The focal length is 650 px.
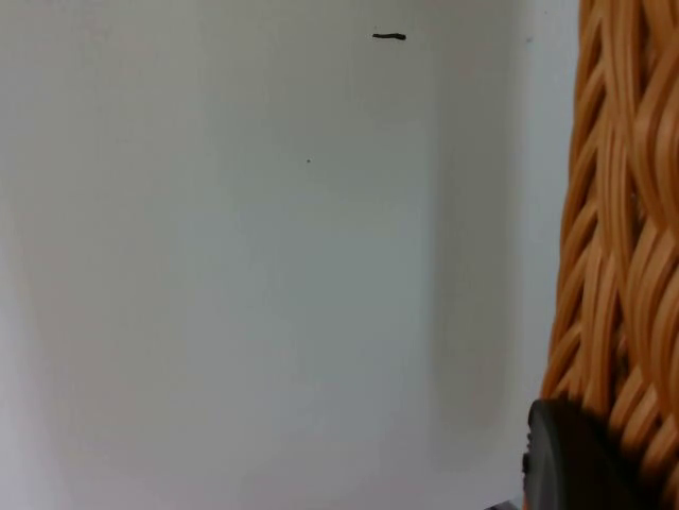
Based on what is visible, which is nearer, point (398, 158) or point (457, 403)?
point (398, 158)

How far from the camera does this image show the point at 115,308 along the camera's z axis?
9.34 inches

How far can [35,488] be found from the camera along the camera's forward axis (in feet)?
0.798

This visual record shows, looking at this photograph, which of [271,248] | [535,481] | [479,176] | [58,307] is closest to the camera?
[535,481]

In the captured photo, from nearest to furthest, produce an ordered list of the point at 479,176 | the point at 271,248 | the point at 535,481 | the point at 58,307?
1. the point at 535,481
2. the point at 58,307
3. the point at 271,248
4. the point at 479,176

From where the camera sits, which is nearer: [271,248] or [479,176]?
[271,248]

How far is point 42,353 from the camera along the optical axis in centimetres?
23.1

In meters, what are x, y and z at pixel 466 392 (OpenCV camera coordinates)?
(0.061, 0.063, 0.326)

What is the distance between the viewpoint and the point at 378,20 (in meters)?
0.252

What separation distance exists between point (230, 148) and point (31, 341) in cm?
9.7

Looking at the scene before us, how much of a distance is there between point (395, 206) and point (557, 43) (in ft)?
0.344

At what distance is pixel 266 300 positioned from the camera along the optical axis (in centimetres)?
26.3

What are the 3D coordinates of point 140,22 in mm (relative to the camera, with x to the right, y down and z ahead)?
(-67, -80, 215)

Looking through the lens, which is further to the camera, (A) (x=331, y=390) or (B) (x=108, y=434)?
(A) (x=331, y=390)

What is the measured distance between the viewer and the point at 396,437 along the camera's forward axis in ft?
1.031

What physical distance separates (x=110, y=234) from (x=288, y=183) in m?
0.068

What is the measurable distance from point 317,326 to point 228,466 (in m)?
0.070

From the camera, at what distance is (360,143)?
0.861 ft

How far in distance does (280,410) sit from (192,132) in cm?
12.3

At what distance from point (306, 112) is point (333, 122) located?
0.012 m

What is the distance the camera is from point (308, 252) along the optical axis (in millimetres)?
266

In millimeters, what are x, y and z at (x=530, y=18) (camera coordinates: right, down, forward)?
(81, -107, 283)

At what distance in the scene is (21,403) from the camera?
0.232 m
